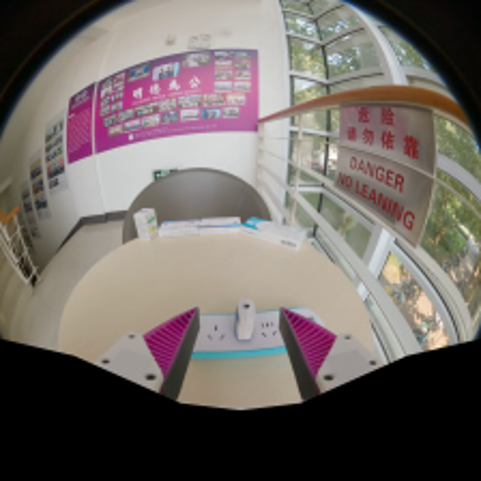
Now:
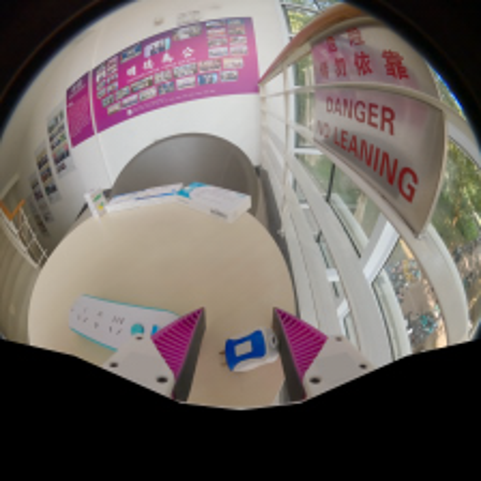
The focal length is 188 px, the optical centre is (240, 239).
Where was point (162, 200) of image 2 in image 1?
[226, 230]
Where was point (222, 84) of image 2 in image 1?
[223, 120]
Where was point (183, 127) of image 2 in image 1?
[183, 160]
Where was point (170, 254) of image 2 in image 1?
[265, 273]
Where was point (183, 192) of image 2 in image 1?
[248, 224]
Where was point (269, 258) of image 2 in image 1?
[334, 272]
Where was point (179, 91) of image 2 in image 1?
[182, 122]
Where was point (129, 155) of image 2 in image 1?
[126, 182]
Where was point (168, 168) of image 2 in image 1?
[185, 200]
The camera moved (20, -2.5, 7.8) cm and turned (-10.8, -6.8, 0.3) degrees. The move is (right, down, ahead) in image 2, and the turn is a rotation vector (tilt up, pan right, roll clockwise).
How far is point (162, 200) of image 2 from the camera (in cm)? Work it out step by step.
Match in image 1: (226, 230)
Lens distortion: too large to triangulate
Estimated depth ≈ 40.1 cm
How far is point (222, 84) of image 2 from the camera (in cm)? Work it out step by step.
Match in image 1: (223, 120)
Lens distortion: too large to triangulate
Estimated depth ≈ 147.1 cm
